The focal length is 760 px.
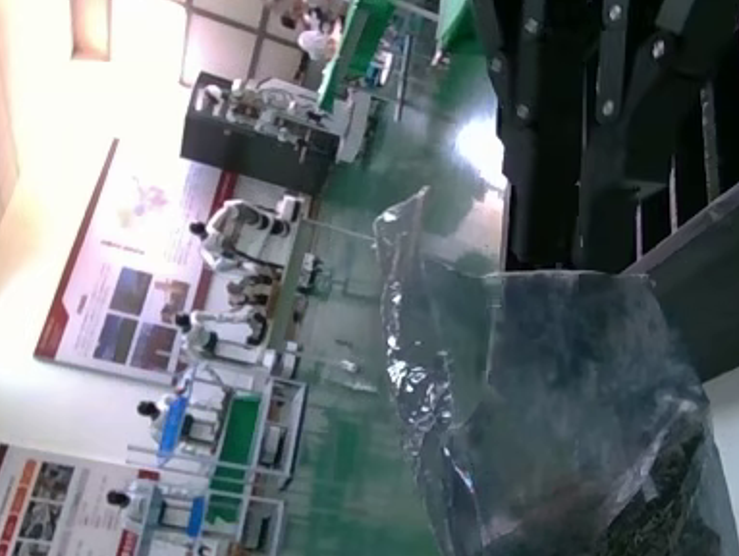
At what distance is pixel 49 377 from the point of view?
768.1 cm

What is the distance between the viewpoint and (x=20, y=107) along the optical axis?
25.797ft

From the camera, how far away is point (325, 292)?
735.8 cm

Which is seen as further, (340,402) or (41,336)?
(41,336)

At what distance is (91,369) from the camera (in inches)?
308.23

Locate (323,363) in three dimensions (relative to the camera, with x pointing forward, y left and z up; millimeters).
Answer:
(6634, 392, -751)

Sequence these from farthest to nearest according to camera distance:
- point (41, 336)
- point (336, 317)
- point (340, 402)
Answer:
1. point (41, 336)
2. point (336, 317)
3. point (340, 402)

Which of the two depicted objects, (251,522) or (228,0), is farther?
(228,0)

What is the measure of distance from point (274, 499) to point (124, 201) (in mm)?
3870

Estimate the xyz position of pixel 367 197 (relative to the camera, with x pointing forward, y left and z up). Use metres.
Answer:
(6.487, 0.003, 0.665)

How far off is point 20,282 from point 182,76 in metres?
3.050

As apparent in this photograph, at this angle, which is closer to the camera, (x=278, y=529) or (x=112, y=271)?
(x=278, y=529)

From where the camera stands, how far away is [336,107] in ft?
22.203

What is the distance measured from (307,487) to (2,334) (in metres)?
3.681

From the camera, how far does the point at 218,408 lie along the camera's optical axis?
6813 millimetres

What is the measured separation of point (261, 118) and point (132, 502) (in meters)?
3.523

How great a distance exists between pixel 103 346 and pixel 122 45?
3460mm

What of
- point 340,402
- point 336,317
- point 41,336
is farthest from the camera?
point 41,336

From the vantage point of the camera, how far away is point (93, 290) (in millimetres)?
8135

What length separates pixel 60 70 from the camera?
875.9 cm

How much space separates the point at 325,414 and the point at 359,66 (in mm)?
2721

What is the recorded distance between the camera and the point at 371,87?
6.556 meters

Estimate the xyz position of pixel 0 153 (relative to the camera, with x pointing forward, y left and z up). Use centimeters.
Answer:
(767.7, 348.2, 116.7)
